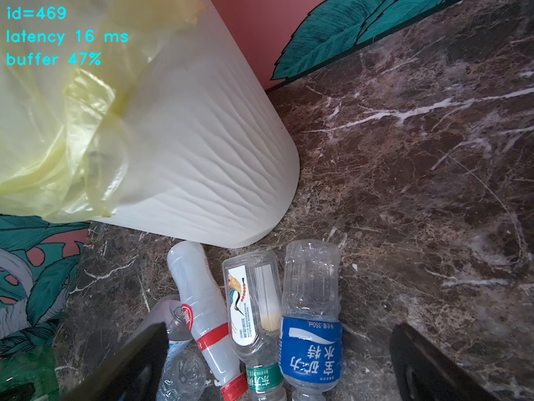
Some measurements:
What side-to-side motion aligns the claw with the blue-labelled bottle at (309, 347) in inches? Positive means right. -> +1.1
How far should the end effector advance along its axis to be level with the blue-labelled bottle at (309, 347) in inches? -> 2.6
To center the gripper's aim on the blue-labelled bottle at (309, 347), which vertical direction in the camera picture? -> down
